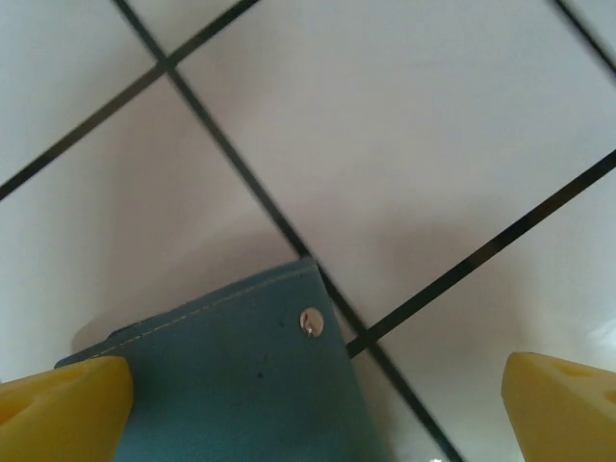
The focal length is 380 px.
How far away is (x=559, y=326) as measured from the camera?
0.106 meters

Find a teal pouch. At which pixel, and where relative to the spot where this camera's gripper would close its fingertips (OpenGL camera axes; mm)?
(241, 375), offset (-19, 0, -1)

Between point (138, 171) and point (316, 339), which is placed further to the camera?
point (138, 171)

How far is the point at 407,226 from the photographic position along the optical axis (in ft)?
0.360

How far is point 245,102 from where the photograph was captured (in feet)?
0.374

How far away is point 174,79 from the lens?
11.6 centimetres

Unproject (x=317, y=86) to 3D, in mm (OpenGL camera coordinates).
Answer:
(3, 44, -113)

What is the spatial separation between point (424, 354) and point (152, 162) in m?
0.099

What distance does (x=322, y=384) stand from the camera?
94 mm

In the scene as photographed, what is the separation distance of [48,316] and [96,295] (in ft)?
0.055

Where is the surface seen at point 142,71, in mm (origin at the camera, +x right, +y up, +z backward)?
(-51, 50, -116)

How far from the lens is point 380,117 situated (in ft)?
0.365

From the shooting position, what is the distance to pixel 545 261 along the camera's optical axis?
0.107m

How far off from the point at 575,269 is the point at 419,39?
8.0 centimetres

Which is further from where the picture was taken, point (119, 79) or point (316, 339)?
point (119, 79)

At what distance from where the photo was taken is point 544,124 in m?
0.108

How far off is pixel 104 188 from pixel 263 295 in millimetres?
63
